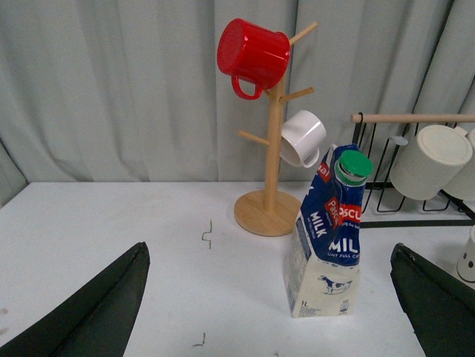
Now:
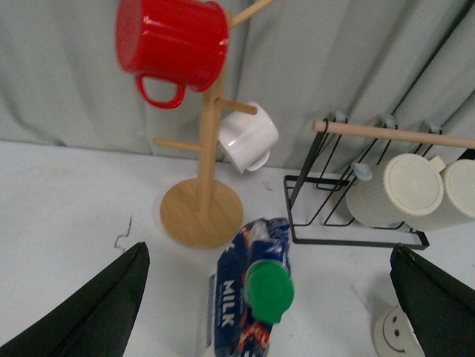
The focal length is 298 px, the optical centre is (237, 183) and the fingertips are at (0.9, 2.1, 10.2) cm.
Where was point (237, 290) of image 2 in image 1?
[323, 215]
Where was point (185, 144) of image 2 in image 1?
[259, 138]
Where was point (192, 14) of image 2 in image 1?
[269, 36]
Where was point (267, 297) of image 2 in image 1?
[356, 165]
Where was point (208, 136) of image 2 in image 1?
[275, 131]
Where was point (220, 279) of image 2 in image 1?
[306, 215]
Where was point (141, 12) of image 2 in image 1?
[242, 34]
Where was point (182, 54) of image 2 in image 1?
[264, 59]
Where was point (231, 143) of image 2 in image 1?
[291, 137]
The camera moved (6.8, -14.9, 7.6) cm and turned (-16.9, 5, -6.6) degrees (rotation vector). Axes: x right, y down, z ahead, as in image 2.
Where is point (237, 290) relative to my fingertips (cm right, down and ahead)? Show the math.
Same point in image 1: (323, 215)
Lens distortion: small
With the camera's turn undone = (323, 215) rotated by (16.9, -5, 6.6) degrees = (297, 135)
Parallax in y = 135 - 290 = -155 px
Pixels from centre = 135 - 183 = -48 px
Depth = (focal length * move down - pixels from centre * move ahead) / parallax = (298 * (-14.9) - (-48) * 7.6) / (-155) = (-4440.2 - (-364.8)) / (-155) = -4075.4 / (-155) = 26.3 cm
Right of the camera = (x - centre x) * depth / focal length = (237 - 237) * 26.3 / 298 = 0.0 cm
Down from the camera = (y - centre y) * depth / focal length = (290 - 183) * 26.3 / 298 = 9.4 cm
Offset = (right, down, depth) - fingertips = (0.0, 9.4, 26.3) - (0.9, 2.1, 10.2) = (-0.9, 7.3, 16.1) cm
Between the fingers? no
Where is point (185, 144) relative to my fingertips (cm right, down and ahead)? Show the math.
Same point in image 1: (259, 138)
Lens distortion: small
With the camera's turn undone = (259, 138) rotated by (16.9, -5, 6.6) degrees = (245, 43)
Parallax in y = 43 - 144 = -101 px
Pixels from centre = 43 - 183 = -140 px
Depth = (focal length * move down - pixels from centre * move ahead) / parallax = (298 * (-14.9) - (-140) * 7.6) / (-101) = (-4440.2 - (-1064)) / (-101) = -3376.2 / (-101) = 33.4 cm
Right of the camera = (x - centre x) * depth / focal length = (185 - 237) * 33.4 / 298 = -5.8 cm
Down from the camera = (y - centre y) * depth / focal length = (144 - 183) * 33.4 / 298 = -4.4 cm
Offset = (right, down, depth) - fingertips = (-5.8, -4.4, 33.4) - (0.9, 2.1, 10.2) = (-6.7, -6.5, 23.2) cm
Between the fingers? no
